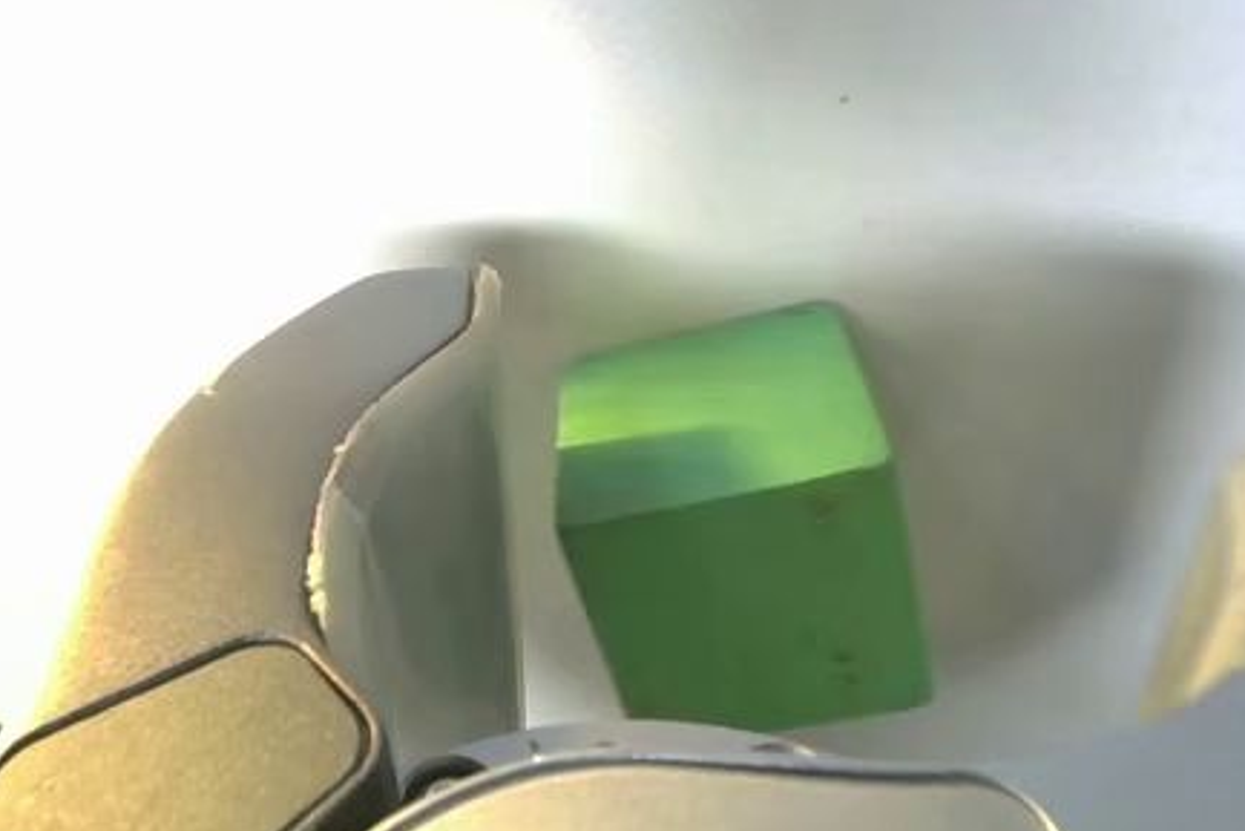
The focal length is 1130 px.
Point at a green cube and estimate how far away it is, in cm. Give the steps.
Pixel: (734, 542)
Opposite edges: (570, 560), (898, 499)
Apparent span = sqrt((898 - 570)**2 + (560 - 499)**2) = 334 px
Actual span ~ 3.5 cm
Distance from the camera = focal length * actual span / apparent span = 1130 * 3.5 / 334 = 11.8 cm
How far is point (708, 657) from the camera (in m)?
0.13
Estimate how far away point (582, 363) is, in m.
0.16
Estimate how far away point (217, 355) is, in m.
0.17
